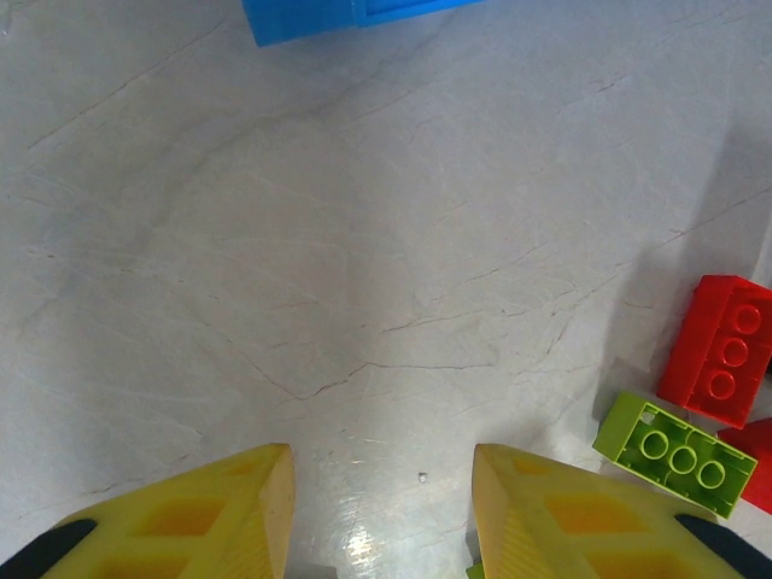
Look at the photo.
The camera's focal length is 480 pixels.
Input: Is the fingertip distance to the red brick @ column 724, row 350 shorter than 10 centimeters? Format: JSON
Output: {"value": false}
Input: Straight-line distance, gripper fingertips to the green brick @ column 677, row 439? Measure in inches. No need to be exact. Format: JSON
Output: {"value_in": 7}
